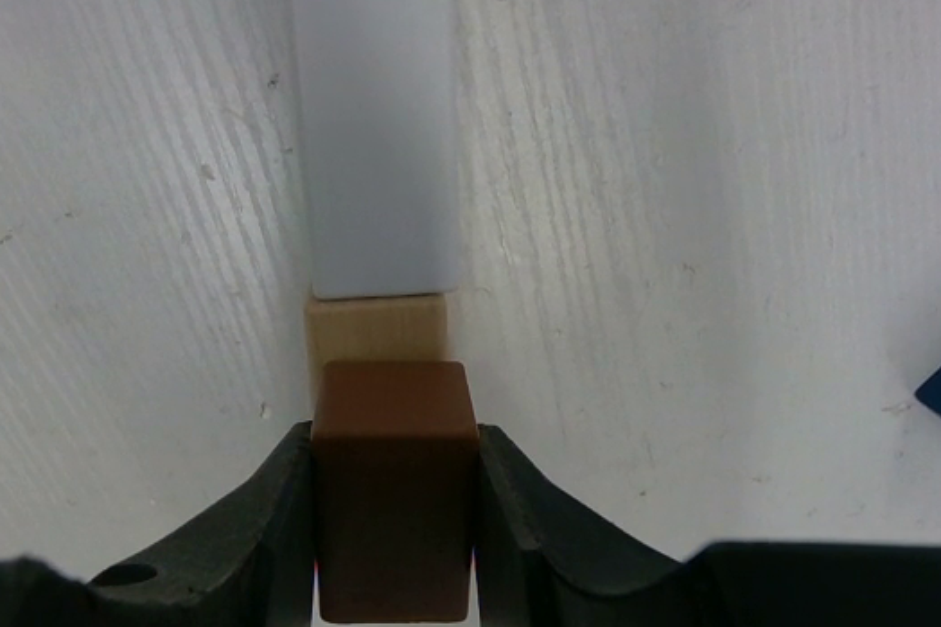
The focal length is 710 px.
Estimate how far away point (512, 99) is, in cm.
14.3
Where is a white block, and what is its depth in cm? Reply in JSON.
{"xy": [376, 139], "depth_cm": 14.2}
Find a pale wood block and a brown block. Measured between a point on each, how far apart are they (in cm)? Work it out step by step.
Pale wood block: at (378, 326), depth ≈ 15.3 cm
Brown block: at (394, 514), depth ≈ 12.9 cm
Difference in the image plane ≈ 3.5 cm
Depth difference = 15.3 - 12.9 = 2.4 cm
Total distance = √(difference in the image plane² + depth difference²) = √(3.5² + 2.4²) = 4.2 cm
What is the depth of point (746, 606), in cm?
3.7
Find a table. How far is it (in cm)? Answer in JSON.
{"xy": [52, 164], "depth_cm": 14.4}
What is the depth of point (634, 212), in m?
0.153
